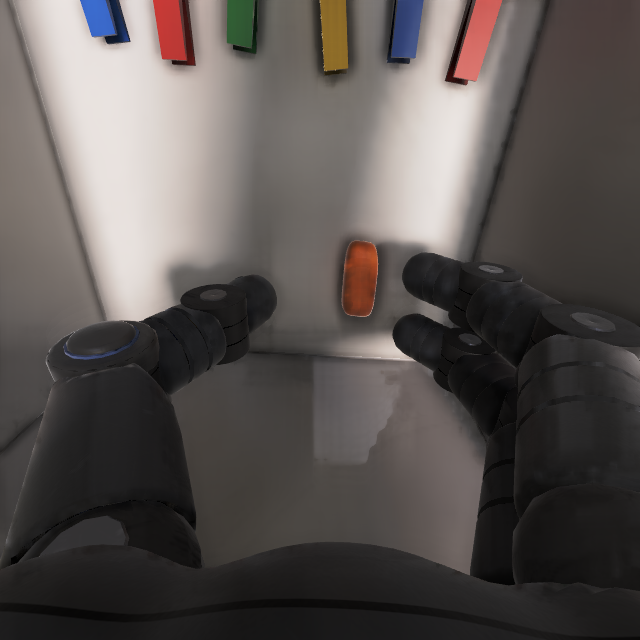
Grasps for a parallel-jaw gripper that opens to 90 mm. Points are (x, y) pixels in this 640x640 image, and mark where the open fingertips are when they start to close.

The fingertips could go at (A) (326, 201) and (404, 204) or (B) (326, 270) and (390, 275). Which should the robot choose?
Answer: B

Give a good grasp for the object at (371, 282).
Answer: [[322, 273], [392, 276]]

